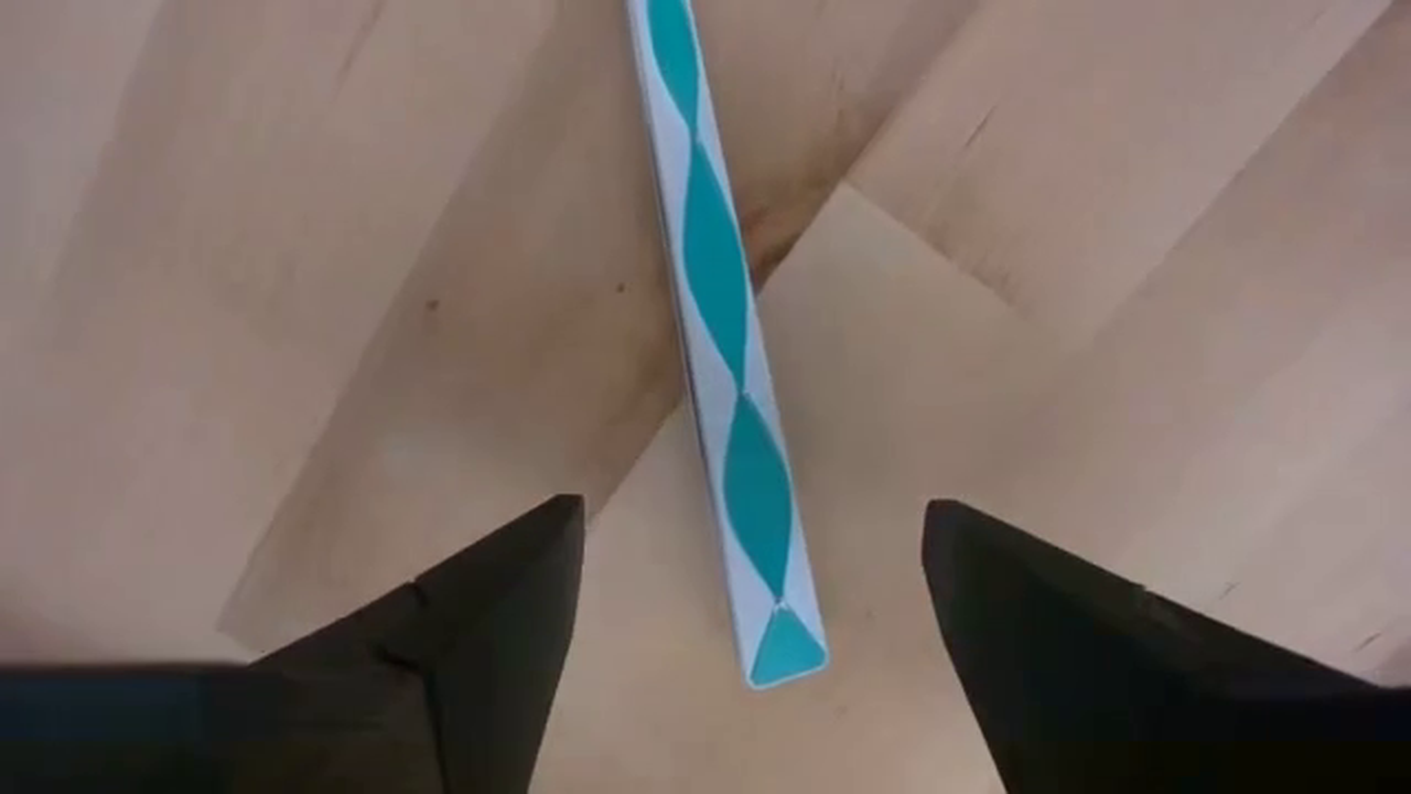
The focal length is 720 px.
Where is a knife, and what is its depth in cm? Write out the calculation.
Pixel: (722, 351)
Opposite edges: (684, 347), (760, 333)
Size in the image = sqrt((760 - 684)^2 + (347 - 333)^2) = 77 px
Real size: about 1.1 cm
Depth = focal length * real size / size in the image = 720 * 1.1 / 77 = 10.3 cm
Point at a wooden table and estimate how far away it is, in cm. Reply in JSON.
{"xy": [263, 243], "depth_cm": 11.0}
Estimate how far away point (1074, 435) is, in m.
0.12
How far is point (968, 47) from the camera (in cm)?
9.9
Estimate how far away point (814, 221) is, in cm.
10.7
